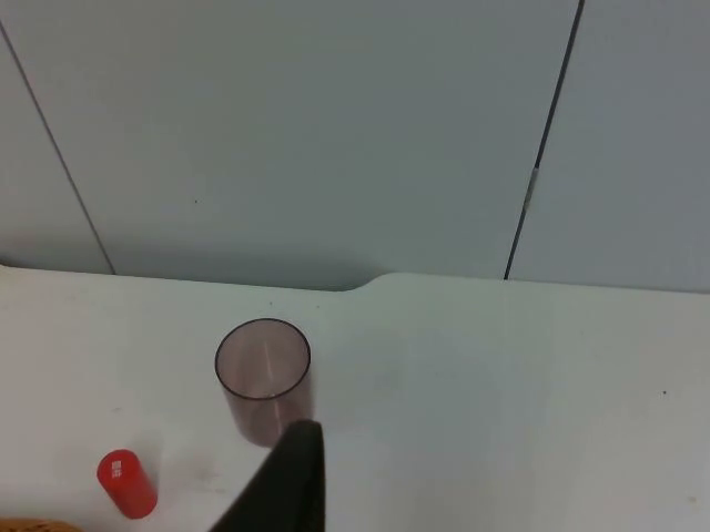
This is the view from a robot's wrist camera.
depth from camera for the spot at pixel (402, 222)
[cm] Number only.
60.9
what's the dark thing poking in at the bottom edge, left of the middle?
probably a black gripper finger
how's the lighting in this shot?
it's fairly dim and soft, with the grey panels at the back looking a bit shadowy.
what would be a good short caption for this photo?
a few small items on a white tabletop
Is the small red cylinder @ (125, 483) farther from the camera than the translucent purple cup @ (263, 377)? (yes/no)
no
